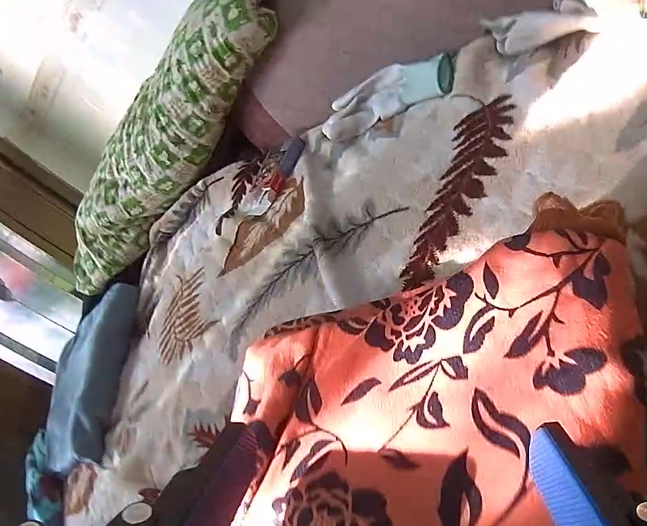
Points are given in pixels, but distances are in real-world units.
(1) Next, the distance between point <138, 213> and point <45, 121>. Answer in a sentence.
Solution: The real-world distance between point <138, 213> and point <45, 121> is approximately 0.823 m.
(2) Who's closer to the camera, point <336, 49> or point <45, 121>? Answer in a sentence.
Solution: Point <336, 49> and point <45, 121> differ in depth, and the closer of them is point <336, 49>.
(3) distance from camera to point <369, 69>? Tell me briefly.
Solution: Looking through the camera, point <369, 69> is about 0.480 m away.
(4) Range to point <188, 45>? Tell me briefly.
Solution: The image puts point <188, 45> at a depth of 0.506 m.
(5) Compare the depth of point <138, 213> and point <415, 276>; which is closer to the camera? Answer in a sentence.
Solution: Point <138, 213> and point <415, 276> differ in depth, and the closer of them is point <415, 276>.
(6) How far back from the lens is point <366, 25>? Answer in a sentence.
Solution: From where the picture was taken, point <366, 25> is about 0.455 m away.
